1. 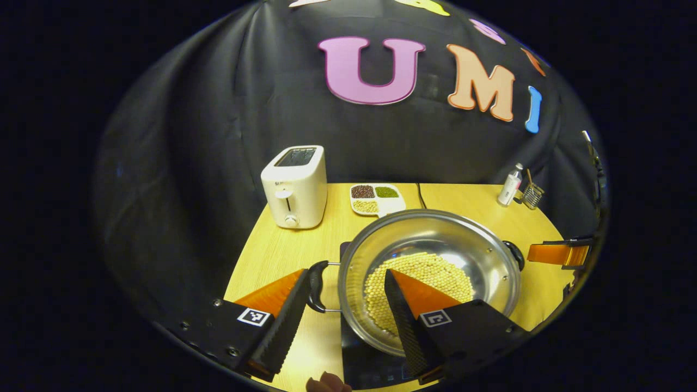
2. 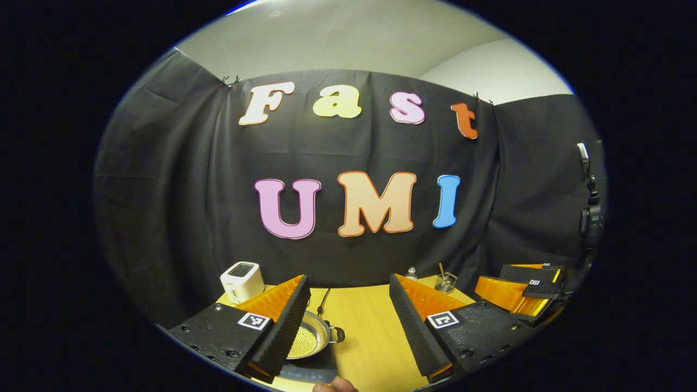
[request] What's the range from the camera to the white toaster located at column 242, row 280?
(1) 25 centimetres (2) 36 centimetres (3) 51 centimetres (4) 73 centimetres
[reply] 3
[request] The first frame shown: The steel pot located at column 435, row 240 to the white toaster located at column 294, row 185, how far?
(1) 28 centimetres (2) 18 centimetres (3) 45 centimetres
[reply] 1
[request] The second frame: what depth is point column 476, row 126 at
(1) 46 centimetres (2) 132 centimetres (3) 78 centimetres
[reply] 3
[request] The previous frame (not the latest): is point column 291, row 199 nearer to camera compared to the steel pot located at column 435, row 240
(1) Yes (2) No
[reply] 2
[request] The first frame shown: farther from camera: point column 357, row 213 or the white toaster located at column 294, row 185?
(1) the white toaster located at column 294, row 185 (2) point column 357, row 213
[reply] 2
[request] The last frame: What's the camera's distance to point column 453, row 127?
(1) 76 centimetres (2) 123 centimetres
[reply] 1
